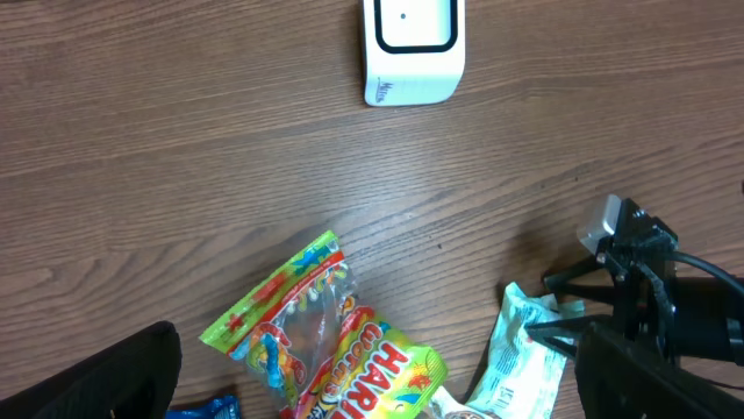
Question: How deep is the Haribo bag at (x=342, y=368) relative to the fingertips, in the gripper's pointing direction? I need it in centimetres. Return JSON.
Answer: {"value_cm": 14}

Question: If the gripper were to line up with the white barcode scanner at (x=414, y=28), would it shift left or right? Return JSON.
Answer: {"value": "right"}

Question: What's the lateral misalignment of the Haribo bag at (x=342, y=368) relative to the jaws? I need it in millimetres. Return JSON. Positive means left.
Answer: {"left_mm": 24}

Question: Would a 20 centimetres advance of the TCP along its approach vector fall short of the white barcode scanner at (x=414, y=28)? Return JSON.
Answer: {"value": true}

